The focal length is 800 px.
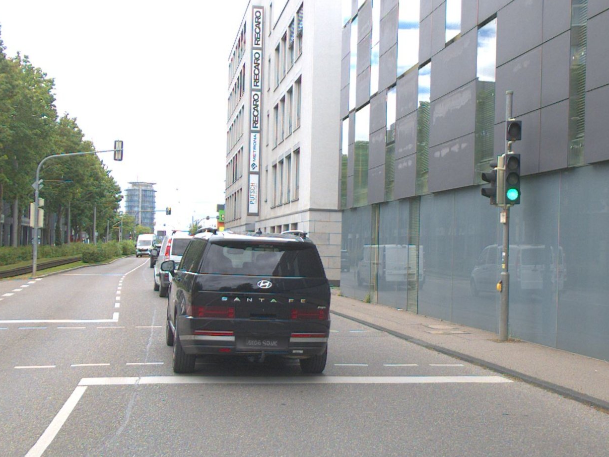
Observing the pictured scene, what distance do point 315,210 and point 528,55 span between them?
22.0 m

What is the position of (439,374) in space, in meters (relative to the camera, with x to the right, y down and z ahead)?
(1.78, 1.84, 10.53)

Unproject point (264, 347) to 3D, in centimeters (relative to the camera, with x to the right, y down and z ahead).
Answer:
(-43, 122, 857)

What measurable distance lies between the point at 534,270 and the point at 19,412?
9.63 m

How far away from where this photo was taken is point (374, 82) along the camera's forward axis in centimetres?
2585

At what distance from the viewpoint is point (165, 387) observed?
9.01 m

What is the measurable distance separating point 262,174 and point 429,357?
43495 mm

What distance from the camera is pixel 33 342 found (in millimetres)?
13345

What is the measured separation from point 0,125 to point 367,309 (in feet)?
111

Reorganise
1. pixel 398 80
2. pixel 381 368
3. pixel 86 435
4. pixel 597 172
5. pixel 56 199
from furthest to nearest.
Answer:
pixel 56 199
pixel 398 80
pixel 597 172
pixel 381 368
pixel 86 435

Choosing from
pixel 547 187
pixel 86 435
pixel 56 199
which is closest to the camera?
pixel 86 435

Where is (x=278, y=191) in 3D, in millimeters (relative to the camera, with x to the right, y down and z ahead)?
(-1504, -2026, 46718)

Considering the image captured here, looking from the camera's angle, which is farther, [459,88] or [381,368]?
[459,88]

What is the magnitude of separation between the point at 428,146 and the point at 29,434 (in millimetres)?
15243

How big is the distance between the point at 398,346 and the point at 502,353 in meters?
1.95

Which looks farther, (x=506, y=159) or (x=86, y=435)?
(x=506, y=159)

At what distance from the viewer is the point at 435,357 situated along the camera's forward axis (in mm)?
12284

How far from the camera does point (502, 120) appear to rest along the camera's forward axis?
1570 cm

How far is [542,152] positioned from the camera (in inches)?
545

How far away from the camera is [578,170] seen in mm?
12803

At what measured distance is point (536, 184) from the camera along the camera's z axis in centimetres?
1439

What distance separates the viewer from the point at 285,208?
43486 mm

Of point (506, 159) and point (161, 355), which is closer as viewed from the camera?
point (161, 355)
